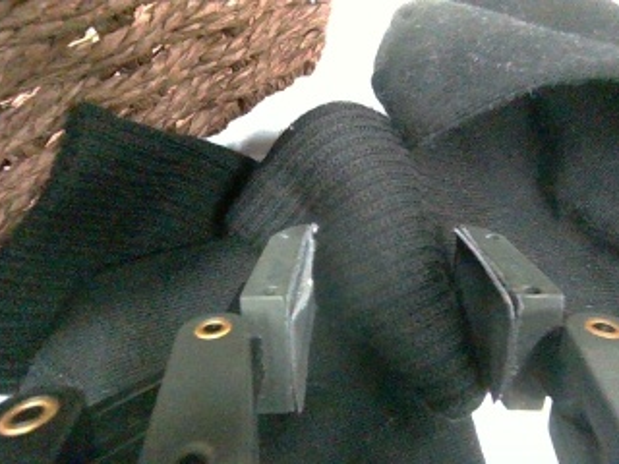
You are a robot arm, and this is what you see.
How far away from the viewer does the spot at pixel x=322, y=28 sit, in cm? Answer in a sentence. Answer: Measured from the camera, the spot at pixel x=322, y=28 is 11.7 cm away.
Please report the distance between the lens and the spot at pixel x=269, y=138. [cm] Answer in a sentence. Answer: The distance between the lens and the spot at pixel x=269, y=138 is 12.8 cm.
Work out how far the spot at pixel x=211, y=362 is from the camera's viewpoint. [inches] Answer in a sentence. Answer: The estimated depth of the spot at pixel x=211, y=362 from the camera is 2.3 in.
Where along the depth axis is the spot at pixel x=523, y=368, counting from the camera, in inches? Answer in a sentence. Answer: From the lens, the spot at pixel x=523, y=368 is about 2.5 in away.
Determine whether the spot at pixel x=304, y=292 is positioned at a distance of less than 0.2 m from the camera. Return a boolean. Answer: True
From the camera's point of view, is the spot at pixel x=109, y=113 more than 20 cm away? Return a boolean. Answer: False
